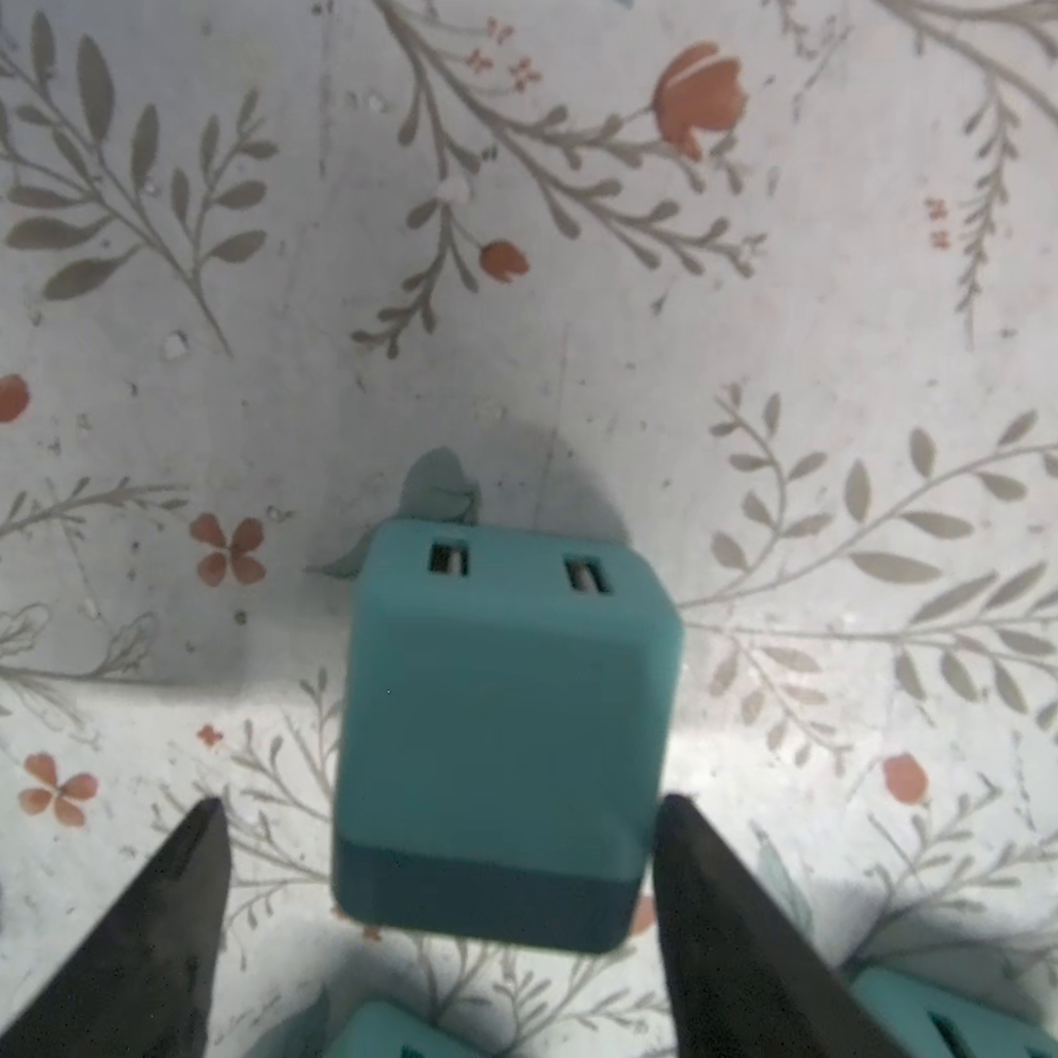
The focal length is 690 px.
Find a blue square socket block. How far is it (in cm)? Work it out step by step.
Pixel: (515, 641)
Edge pixels: (345, 715), (663, 756)
Size in pixels = √((663 − 345)² + (756 − 715)²) = 321 px
Actual size ≈ 3.8 cm
Distance = focal length × actual size ÷ size in pixels = 690 × 3.8 ÷ 321 = 8.2 cm
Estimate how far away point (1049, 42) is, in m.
0.084
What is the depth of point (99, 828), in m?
0.122
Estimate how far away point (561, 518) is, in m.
0.103
